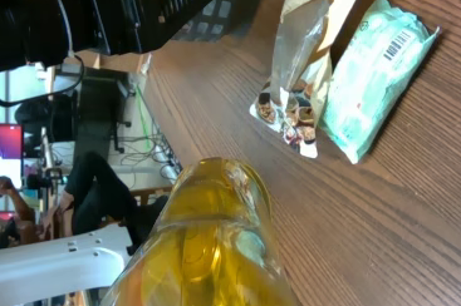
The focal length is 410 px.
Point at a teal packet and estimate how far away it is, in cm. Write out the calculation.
Location: (392, 40)
Endpoints: (332, 138), (408, 13)
Size in the image = sqrt((408 - 332)^2 + (138 - 13)^2) = 146 px
True size: about 12.3 cm
Depth = focal length * true size / size in the image = 410 * 12.3 / 146 = 34.5 cm
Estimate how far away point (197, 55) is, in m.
0.72
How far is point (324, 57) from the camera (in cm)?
37.7
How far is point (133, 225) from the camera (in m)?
0.50
